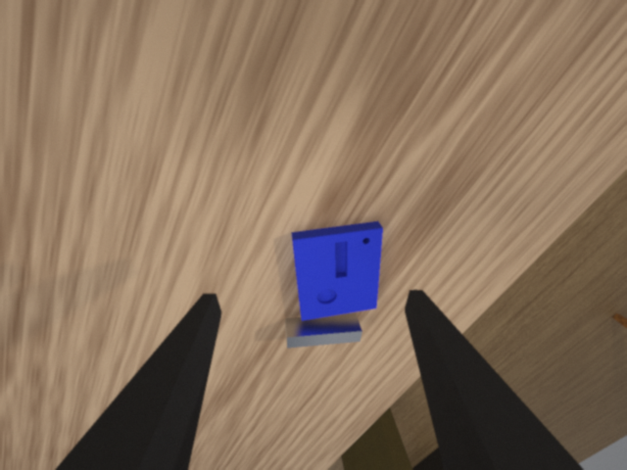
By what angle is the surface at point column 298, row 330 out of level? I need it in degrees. 90
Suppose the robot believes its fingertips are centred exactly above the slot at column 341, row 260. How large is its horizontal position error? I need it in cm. 6.7
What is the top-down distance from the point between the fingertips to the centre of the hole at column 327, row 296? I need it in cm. 9.7
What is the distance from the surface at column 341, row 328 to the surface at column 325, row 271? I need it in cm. 6.6
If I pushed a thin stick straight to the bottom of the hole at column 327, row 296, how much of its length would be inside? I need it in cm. 0.4
